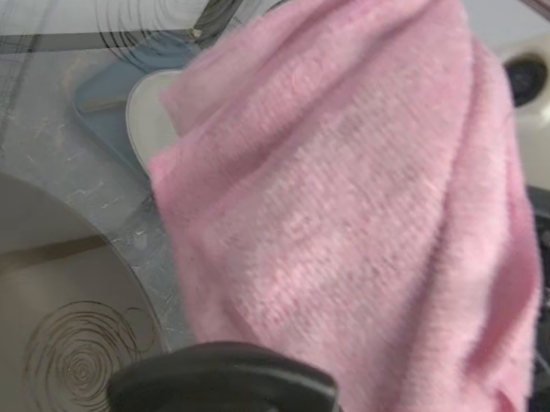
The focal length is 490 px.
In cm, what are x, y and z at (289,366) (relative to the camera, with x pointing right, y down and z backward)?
(0.2, 2.7, -8.6)

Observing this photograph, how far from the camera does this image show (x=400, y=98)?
0.488 ft

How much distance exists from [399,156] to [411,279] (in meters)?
0.033

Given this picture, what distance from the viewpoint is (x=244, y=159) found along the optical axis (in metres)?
0.155

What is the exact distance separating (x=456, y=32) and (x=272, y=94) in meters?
0.056

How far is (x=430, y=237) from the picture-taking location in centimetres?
14.5

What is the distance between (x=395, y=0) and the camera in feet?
0.508

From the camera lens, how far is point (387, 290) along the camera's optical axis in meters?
0.144

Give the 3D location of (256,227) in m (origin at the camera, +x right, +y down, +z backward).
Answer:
(-0.006, 0.006, -0.146)

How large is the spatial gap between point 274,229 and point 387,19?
0.225ft

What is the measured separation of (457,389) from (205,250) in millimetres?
81

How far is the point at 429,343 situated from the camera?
0.140m

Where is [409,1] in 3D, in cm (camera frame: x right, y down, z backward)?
(3.9, -5.7, -15.6)

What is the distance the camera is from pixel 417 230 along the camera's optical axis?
0.144 m

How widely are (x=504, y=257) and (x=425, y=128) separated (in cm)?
4.2

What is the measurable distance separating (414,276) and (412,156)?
3.2 cm

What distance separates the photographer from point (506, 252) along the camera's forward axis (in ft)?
0.493

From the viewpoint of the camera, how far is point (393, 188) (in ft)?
0.475
